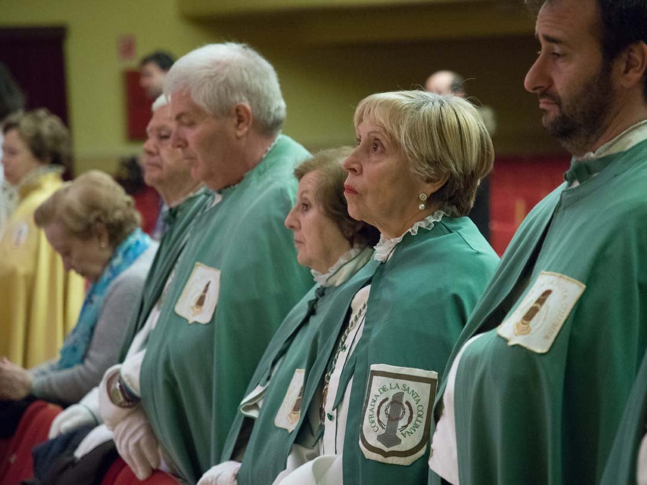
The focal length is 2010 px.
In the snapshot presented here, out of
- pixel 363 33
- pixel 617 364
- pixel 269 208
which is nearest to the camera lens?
pixel 617 364

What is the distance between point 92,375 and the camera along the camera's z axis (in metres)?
7.53

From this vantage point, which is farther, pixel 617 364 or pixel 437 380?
pixel 437 380

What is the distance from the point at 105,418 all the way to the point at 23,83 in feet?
60.0

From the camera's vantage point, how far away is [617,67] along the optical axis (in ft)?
11.2

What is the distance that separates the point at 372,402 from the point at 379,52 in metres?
23.3

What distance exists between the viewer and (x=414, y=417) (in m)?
4.03

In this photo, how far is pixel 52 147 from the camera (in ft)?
32.9

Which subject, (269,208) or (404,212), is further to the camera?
(269,208)

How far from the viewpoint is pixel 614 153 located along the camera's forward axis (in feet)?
11.4

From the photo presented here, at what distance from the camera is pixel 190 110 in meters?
6.17

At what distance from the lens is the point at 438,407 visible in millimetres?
3882

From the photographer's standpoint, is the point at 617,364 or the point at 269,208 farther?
the point at 269,208

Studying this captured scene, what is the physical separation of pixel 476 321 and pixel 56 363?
4404 millimetres

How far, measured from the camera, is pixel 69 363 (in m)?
7.77

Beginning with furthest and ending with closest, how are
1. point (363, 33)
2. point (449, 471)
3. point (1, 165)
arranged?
point (363, 33) → point (1, 165) → point (449, 471)

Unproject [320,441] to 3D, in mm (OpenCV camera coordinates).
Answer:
(-6, 449, 4527)

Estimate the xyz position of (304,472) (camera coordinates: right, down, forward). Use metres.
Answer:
(-0.04, 0.48, 4.19)

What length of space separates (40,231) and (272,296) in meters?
4.02

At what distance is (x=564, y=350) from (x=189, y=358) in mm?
2700

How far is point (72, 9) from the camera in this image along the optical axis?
78.3 feet

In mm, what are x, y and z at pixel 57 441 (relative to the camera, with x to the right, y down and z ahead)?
(-912, 685, 6907)

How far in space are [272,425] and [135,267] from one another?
290cm
